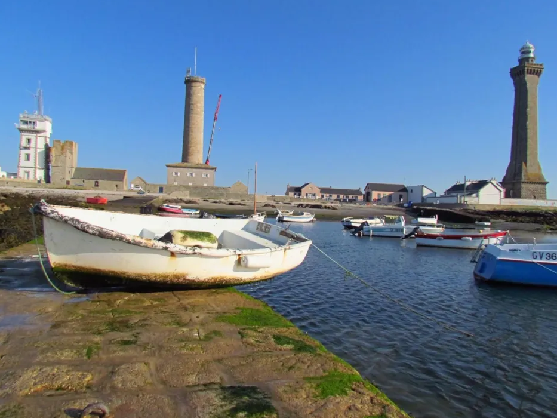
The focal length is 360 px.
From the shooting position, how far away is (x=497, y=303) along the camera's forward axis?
11.3m

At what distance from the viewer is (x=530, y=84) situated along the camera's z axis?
72.3 meters

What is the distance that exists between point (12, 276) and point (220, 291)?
455cm

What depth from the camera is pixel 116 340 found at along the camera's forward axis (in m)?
4.75

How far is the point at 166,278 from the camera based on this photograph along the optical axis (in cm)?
704

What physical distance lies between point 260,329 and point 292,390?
205 centimetres

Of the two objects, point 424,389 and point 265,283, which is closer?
point 424,389

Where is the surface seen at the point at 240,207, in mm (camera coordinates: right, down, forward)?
(-6314, -233, 58990)

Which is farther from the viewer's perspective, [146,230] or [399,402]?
[146,230]

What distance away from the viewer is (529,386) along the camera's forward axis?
19.8ft

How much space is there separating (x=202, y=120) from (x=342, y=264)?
54907 millimetres

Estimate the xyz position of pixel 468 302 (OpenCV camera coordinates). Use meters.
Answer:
(5.98, 2.94, 11.42)

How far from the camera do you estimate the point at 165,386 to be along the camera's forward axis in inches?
142

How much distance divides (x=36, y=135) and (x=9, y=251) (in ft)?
249

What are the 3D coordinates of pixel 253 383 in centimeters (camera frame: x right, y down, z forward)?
(-27, 187, 385)

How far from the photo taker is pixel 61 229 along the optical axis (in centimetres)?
664

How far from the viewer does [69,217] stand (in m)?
6.43

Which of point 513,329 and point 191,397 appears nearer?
point 191,397

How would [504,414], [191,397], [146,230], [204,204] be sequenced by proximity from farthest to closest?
[204,204] > [146,230] > [504,414] > [191,397]

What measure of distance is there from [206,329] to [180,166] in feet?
214

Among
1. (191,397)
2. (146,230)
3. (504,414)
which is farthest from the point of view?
(146,230)

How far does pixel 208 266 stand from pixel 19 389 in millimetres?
4084

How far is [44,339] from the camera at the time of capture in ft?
15.0
